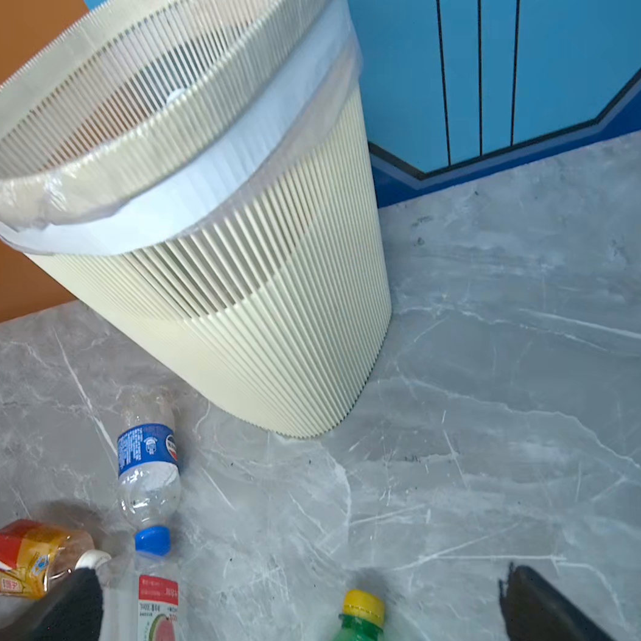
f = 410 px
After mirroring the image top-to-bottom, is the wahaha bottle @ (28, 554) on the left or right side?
left
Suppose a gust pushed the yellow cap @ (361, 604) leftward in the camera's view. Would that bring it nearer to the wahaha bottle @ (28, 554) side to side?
yes
